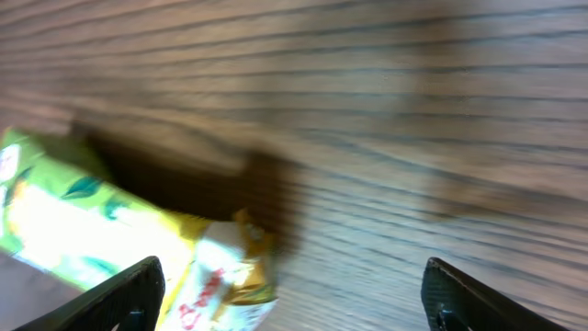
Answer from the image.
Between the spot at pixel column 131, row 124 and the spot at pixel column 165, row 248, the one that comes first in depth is the spot at pixel column 165, row 248.
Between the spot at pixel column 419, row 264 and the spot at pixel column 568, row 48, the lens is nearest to the spot at pixel column 568, row 48.
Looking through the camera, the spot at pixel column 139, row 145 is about 149mm away.
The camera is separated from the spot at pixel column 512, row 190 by 97mm.
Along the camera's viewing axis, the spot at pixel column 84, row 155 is 146mm out.
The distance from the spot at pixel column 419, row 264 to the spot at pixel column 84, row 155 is 162mm.
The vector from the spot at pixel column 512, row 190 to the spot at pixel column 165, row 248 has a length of 122mm.
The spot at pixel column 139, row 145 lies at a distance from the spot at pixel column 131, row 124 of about 11mm.
